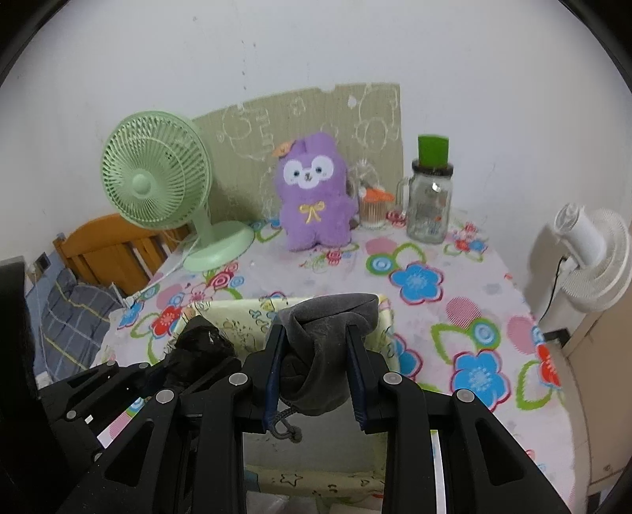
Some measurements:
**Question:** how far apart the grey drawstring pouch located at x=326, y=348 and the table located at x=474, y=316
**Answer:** roughly 26.4 centimetres

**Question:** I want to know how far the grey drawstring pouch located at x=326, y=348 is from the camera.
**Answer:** roughly 10.6 centimetres

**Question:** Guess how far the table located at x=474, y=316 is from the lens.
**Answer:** roughly 26.8 centimetres

